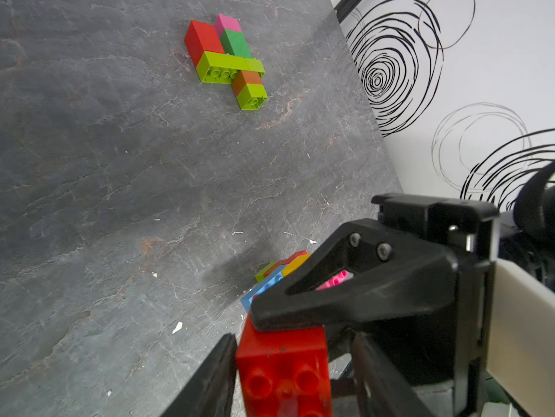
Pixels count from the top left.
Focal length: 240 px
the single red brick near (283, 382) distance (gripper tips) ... 0.4 inches
